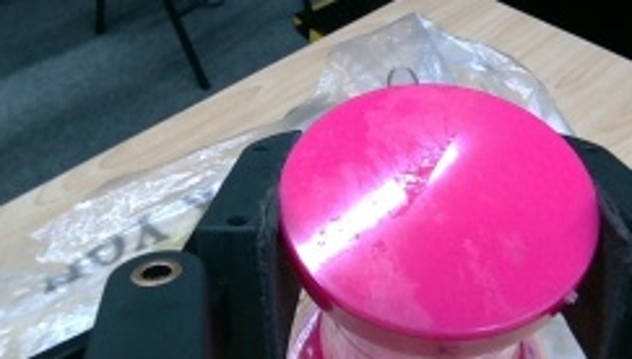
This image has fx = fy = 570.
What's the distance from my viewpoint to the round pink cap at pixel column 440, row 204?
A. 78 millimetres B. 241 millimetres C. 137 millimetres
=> A
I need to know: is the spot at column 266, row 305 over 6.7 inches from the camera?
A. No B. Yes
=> A
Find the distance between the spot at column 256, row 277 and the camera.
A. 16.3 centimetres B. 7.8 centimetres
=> B
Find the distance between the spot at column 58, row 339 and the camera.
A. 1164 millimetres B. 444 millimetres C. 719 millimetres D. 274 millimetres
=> D
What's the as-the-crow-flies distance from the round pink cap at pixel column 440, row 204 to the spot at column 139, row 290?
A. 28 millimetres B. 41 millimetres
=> B
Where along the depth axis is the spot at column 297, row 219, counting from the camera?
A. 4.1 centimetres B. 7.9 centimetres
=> B
